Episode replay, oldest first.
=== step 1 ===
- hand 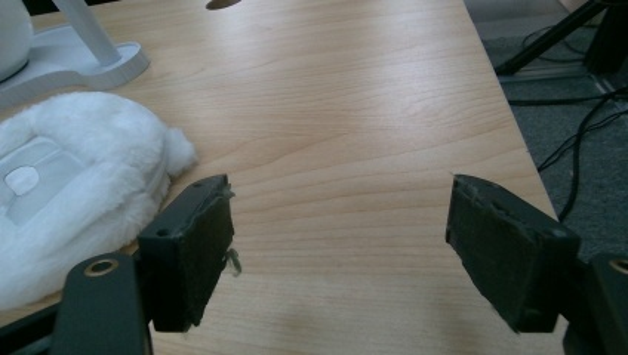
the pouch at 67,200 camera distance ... 5.6 in
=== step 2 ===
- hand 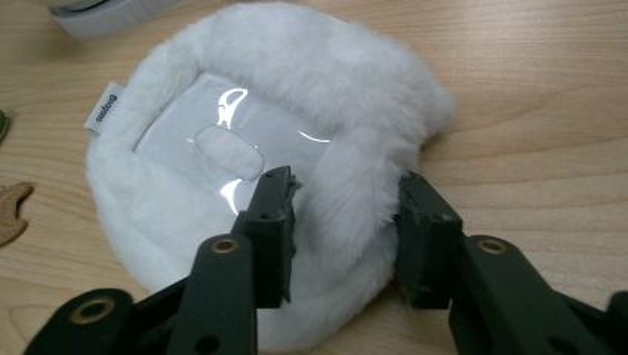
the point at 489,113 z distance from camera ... 4.8 in
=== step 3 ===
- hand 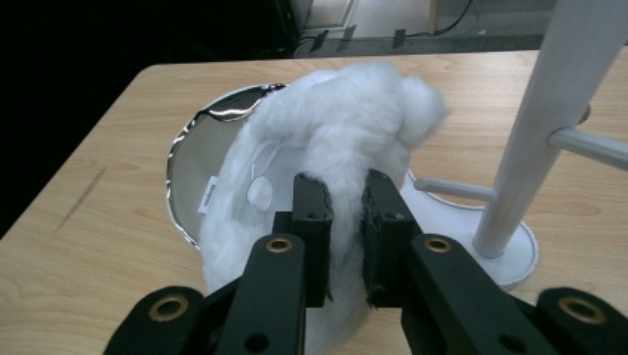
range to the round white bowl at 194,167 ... 9.3 in
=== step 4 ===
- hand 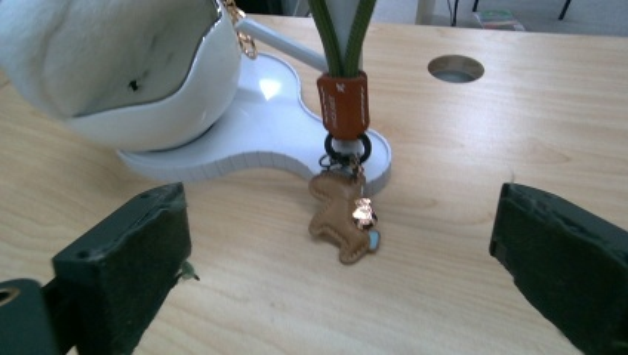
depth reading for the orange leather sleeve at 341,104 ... 6.5 in
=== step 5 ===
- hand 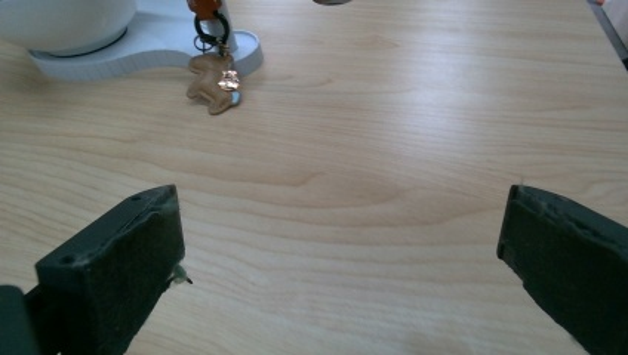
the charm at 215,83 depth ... 9.5 in
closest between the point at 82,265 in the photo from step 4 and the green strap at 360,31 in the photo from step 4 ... the point at 82,265 in the photo from step 4
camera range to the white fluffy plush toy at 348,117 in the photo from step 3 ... 4.1 in
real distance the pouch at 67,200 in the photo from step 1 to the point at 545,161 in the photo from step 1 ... 47.1 in
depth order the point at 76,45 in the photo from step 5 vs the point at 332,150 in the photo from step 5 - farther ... the point at 76,45 in the photo from step 5
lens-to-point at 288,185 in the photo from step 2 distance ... 3.6 in
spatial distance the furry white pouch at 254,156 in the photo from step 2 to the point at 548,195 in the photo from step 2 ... 3.8 in
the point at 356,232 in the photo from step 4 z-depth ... 7.3 in
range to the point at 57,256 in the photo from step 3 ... 12.8 in
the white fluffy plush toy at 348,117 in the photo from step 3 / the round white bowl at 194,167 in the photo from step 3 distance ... 6.5 in
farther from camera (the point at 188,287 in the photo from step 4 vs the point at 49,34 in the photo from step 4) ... the point at 188,287 in the photo from step 4
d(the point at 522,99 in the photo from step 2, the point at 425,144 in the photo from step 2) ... 1.6 in
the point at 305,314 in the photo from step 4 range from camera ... 6.6 in
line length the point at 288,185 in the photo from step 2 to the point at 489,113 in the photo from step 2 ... 3.4 in
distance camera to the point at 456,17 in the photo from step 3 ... 55.4 in
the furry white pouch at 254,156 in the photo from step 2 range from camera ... 4.4 in
